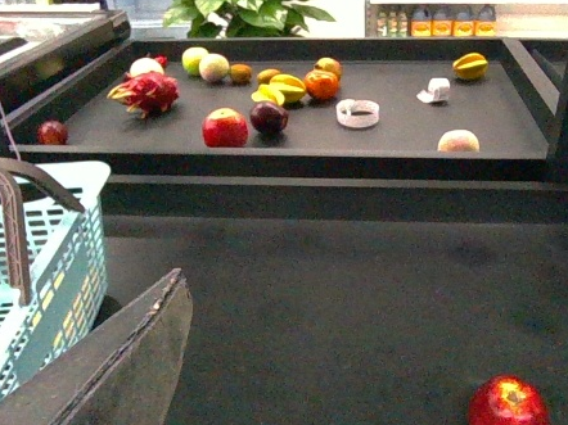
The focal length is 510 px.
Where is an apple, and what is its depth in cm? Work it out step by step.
Pixel: (509, 419)
Endpoints: (468, 419), (549, 419)
Span in the image = 549 − 468 = 81 px
Physical span ≈ 7.7 cm
Distance from the camera = focal length × physical span ÷ span in the image = 510 × 7.7 ÷ 81 = 48.5 cm
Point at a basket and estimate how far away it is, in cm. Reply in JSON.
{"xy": [12, 275], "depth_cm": 43.2}
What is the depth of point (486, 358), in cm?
61.6
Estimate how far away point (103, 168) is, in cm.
64.4
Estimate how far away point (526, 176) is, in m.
0.899
